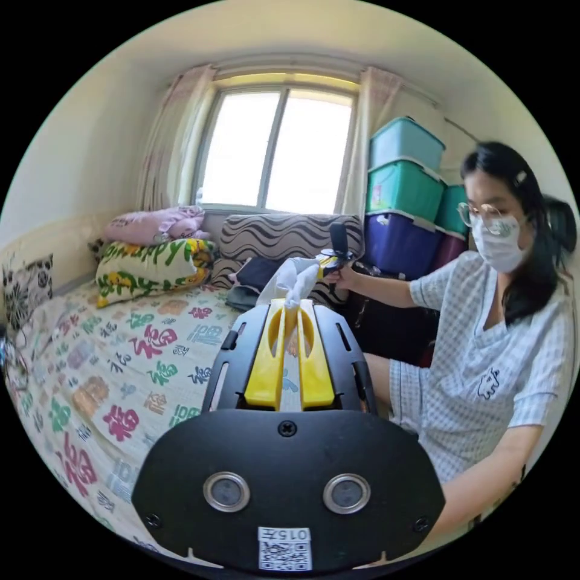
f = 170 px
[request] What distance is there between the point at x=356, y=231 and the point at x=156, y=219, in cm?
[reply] 148.7
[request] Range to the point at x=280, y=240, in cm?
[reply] 122.9
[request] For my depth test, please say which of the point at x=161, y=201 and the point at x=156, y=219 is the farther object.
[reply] point at x=161, y=201
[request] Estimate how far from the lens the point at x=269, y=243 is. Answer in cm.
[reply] 124.0
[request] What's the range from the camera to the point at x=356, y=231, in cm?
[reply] 113.7
